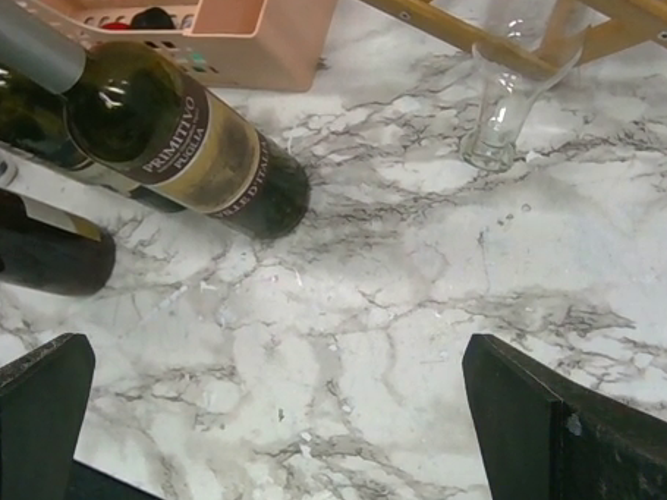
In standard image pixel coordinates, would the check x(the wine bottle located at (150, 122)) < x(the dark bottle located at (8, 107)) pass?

no

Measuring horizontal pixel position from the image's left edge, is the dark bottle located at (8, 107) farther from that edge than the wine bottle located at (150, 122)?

no

